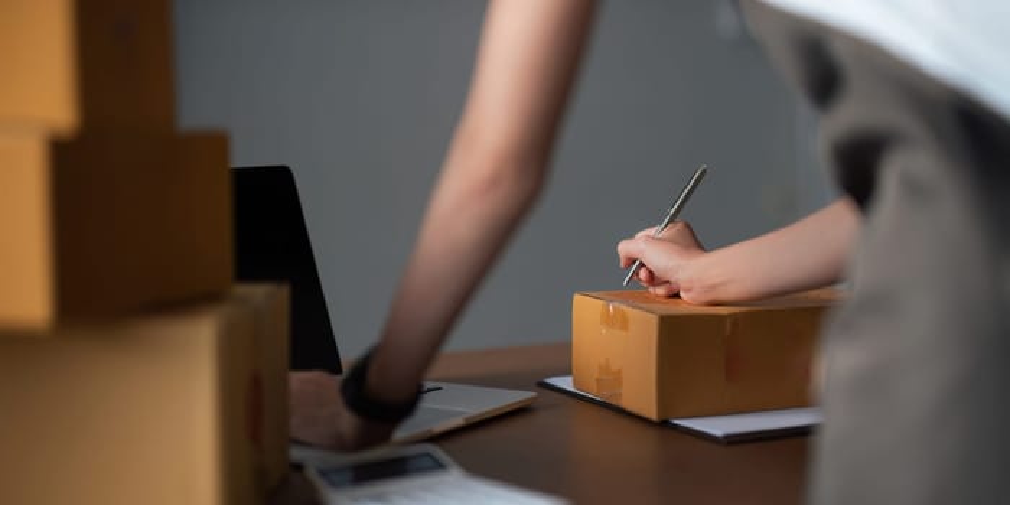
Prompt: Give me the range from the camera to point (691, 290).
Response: 1.638 m

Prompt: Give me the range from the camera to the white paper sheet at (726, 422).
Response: 1.532 m

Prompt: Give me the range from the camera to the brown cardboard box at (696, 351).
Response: 1.563 m

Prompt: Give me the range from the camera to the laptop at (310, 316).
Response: 1.744 m

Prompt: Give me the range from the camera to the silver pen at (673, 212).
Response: 1.782 m

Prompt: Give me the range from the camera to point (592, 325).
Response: 1.657 m

